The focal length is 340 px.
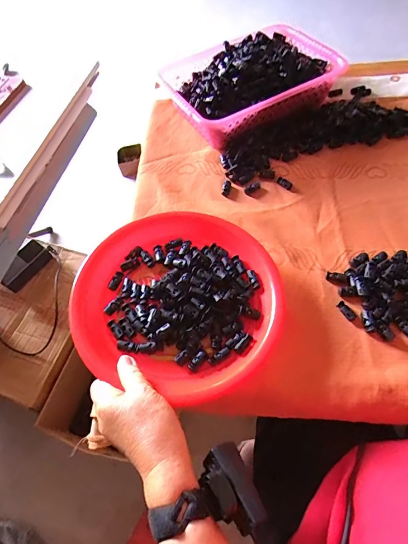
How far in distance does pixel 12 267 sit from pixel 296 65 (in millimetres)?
751

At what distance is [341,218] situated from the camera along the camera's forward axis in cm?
52.9

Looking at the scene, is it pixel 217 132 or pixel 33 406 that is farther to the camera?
pixel 33 406

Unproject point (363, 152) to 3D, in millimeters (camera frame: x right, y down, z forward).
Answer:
(276, -207, 590)

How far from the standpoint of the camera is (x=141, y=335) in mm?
416

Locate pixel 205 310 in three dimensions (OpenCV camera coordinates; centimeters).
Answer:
(0.2, 4.7, 42.4)

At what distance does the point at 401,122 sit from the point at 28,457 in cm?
110.7

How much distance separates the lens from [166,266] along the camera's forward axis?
18.44 inches

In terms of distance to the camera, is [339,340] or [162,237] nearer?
[339,340]

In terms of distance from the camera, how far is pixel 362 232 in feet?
1.695

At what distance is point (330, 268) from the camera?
1.580 ft

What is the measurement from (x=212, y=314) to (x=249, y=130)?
34.0cm

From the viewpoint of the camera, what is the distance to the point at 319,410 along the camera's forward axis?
1.305ft

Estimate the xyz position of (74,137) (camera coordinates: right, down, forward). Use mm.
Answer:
(-291, -301, 765)

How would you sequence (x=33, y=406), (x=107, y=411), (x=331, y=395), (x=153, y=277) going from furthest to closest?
(x=33, y=406)
(x=153, y=277)
(x=331, y=395)
(x=107, y=411)

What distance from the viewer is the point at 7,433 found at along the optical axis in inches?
34.19

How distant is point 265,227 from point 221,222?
73 millimetres

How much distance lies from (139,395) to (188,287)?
14.8 cm

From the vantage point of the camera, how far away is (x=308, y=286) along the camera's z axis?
0.464 meters

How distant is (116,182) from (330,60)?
878mm

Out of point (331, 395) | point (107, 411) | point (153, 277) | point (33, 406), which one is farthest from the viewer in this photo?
point (33, 406)

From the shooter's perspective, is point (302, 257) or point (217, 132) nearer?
point (302, 257)

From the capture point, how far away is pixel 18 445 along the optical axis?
0.860 meters
